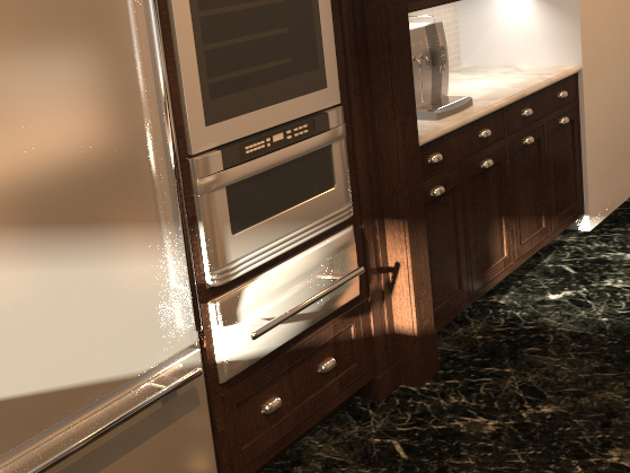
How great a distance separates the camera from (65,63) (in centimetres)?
241

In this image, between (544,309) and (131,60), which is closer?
(131,60)

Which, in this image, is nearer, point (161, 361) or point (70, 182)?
point (70, 182)

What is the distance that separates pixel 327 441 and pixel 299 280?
0.63 m

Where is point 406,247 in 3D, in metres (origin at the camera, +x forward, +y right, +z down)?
(3.67, 0.34, 0.04)

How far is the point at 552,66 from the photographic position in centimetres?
518

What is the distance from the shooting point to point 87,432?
2593 millimetres

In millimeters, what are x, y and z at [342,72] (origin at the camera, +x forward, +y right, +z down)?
(3388, 93, -562)

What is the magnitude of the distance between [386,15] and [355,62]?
0.65 ft

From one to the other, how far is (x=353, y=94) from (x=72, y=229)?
51.0 inches

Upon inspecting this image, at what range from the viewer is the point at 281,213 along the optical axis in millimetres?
3132

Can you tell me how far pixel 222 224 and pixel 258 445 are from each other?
2.45 feet

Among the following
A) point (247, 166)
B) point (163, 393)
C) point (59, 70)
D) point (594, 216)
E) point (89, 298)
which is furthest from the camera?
point (594, 216)

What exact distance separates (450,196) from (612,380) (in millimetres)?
963

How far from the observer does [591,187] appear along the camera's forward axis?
5.35 meters

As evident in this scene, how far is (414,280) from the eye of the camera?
371 cm

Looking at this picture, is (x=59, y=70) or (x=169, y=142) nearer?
(x=59, y=70)

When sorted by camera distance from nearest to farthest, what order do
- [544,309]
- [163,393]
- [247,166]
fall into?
1. [163,393]
2. [247,166]
3. [544,309]

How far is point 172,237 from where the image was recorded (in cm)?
278

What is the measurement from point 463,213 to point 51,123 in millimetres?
2189

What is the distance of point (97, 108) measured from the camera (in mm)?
2511

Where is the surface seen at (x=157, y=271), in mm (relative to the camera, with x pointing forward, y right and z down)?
(2742, -428, 93)

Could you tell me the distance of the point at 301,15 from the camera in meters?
3.15
